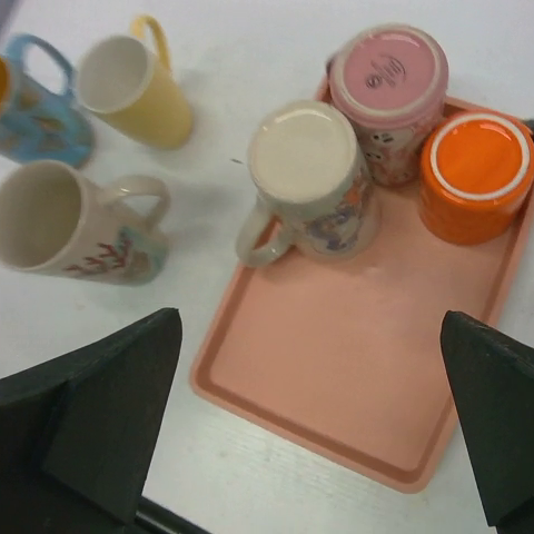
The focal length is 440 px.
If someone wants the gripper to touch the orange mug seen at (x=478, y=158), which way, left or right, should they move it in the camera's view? right
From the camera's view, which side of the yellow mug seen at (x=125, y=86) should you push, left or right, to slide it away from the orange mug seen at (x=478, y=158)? right
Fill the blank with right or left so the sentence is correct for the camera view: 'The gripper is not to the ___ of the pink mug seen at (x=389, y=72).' right
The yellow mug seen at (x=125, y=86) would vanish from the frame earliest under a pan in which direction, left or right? right
